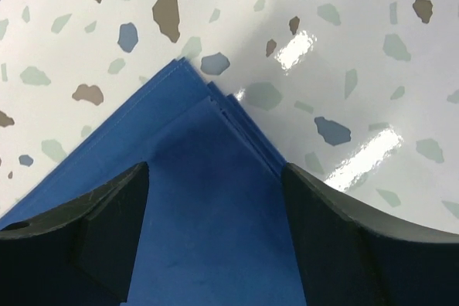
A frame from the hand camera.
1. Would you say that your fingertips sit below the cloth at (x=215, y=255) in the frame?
No.
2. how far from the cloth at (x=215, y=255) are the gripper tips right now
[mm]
Roughly 69 millimetres.
